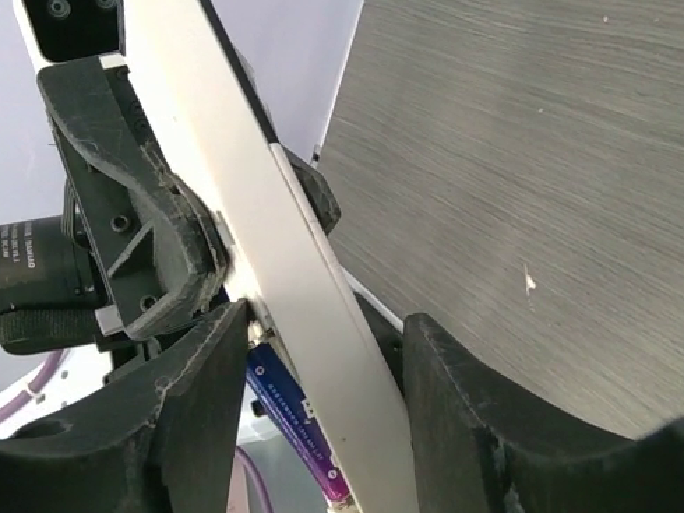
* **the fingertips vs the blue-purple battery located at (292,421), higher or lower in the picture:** higher
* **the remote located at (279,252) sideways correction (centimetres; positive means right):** -1.0
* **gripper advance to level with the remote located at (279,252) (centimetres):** 0.7
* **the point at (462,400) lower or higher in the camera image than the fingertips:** lower
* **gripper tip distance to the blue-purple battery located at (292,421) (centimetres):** 2.5
